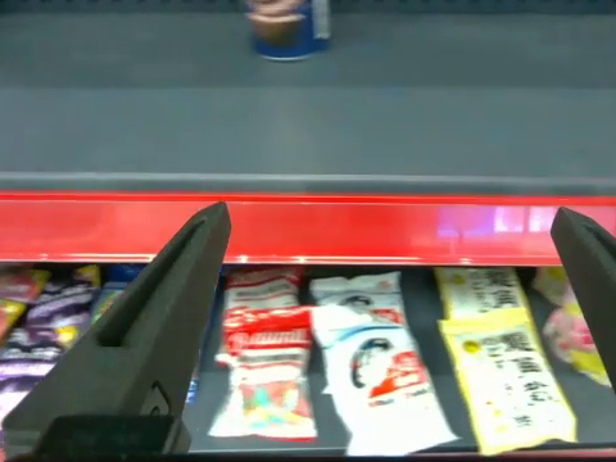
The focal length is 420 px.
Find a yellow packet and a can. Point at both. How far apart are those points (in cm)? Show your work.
Yellow packet: pixel (521, 415), depth ≈ 50.6 cm
Can: pixel (290, 21), depth ≈ 31.6 cm
Offset across the image ≈ 44.9 cm
Depth offset = 50.6 - 31.6 = 19.0 cm
Distance = √(offset across the image² + depth offset²) = √(44.9² + 19.0²) = 48.8 cm
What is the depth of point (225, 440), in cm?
49.2
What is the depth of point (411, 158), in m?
0.24
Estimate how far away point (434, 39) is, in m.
0.37
